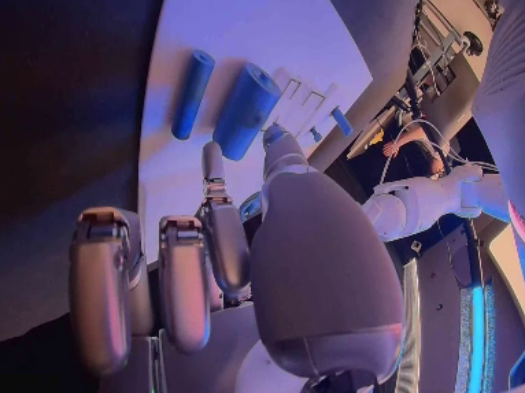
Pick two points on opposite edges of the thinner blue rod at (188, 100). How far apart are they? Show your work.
True span ≈ 4.7 cm
Endpoints: (176, 136), (205, 53)
Apparent span = √((205 - 176)² + (136 - 53)²) = 88 px
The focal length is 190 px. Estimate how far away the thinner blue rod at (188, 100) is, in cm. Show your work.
Distance = focal length · true span / apparent span = 190 · 4.7 / 88 = 10.1 cm
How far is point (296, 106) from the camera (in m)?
0.18
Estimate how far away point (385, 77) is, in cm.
33.8
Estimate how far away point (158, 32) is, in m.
0.07
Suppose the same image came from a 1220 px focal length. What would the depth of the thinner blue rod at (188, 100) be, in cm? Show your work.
Distance = focal length · true span / apparent span = 1220 · 4.7 / 88 = 65.2 cm
